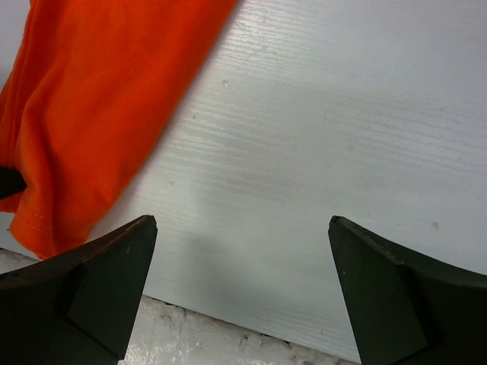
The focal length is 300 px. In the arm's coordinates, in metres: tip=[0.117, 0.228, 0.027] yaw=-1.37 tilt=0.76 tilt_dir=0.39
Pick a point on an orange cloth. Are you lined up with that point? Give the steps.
Orange cloth: at (103, 71)
Where the gripper would land if it went straight down: (250, 210)
Error right in the picture ≈ -0.084 m
Error up in the picture ≈ 0.081 m
Picture right, in the arm's axes = (cos(yaw), sin(yaw)) = (cos(-1.37), sin(-1.37)) = (0.199, -0.980)
Picture up, in the arm's axes = (-sin(yaw), cos(yaw)) = (0.980, 0.199)
Move = error right * picture right + error up * picture up = -0.084 * (0.199, -0.980) + 0.081 * (0.980, 0.199) = (0.063, 0.098) m
Goal = tip + move = (0.117, 0.228) + (0.063, 0.098) = (0.180, 0.326) m
Distance to move = sqrt(0.063^2 + 0.098^2) = 0.117 m
Lined up (within 0.02 m)? 0.117 >= 0.02, so no
